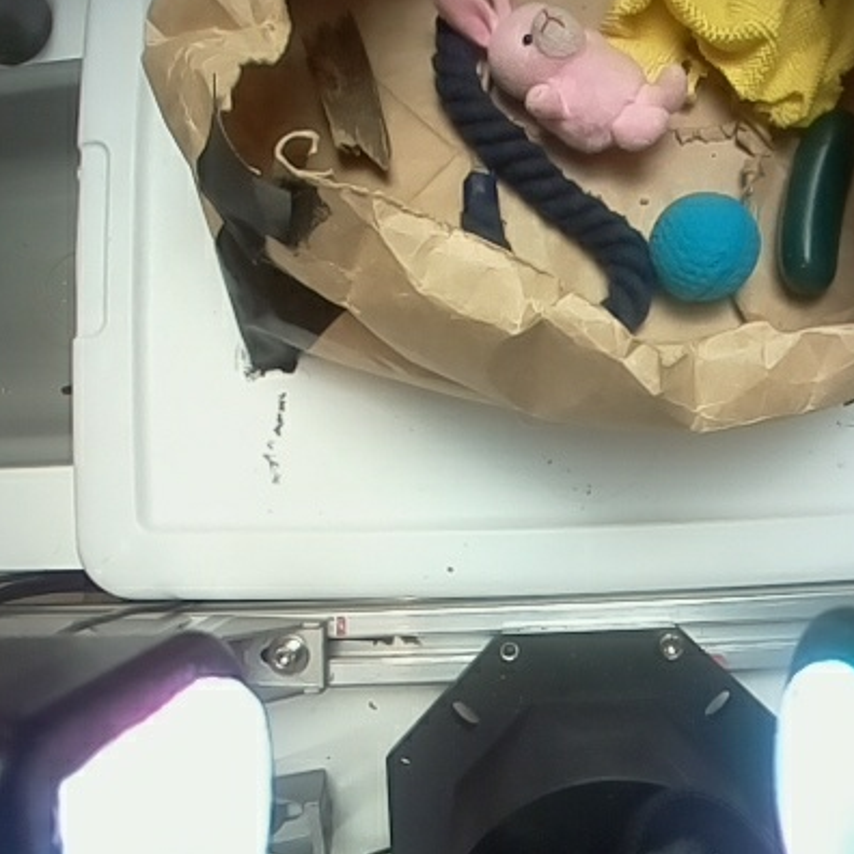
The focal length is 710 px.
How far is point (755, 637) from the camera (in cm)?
27.9
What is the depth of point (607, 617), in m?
0.280
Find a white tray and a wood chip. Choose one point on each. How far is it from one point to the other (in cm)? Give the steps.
White tray: at (555, 522), depth: about 27.9 cm
Wood chip: at (352, 93), depth: about 27.8 cm
Difference across the image: about 18.8 cm
Depth difference = 27.9 - 27.8 = 0.1 cm
Straight-line distance = sqrt(difference across the image^2 + depth difference^2) = sqrt(18.8^2 + 0.1^2) = 18.8 cm
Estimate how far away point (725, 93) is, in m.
0.285
